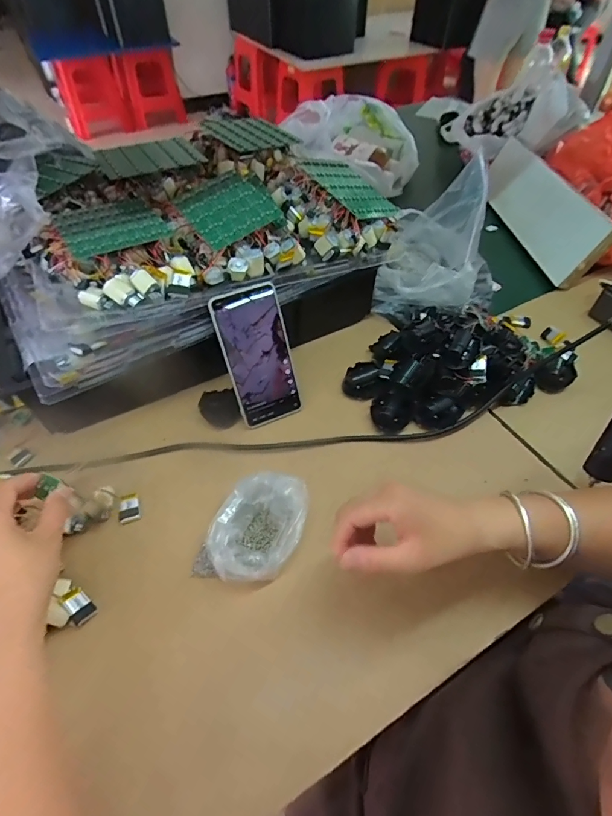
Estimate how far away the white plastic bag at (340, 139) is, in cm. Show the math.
Edges: (299, 104), (417, 167)
True size parallel to the image plane ~ 32.2 cm
Size in pixels = sqrt((417 - 299)**2 + (167 - 104)**2) = 134 px
Focal length ~ 420 px
Distance from the camera = focal length * true size / size in pixels = 420 * 32.2 / 134 = 100.9 cm
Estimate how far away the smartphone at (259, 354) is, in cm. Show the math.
Edges: (239, 288), (278, 419)
True size parallel to the image plane ~ 16.5 cm
Size in pixels = sqrt((278 - 239)**2 + (419 - 288)**2) = 137 px
Distance from the camera = focal length * true size / size in pixels = 420 * 16.5 / 137 = 50.6 cm
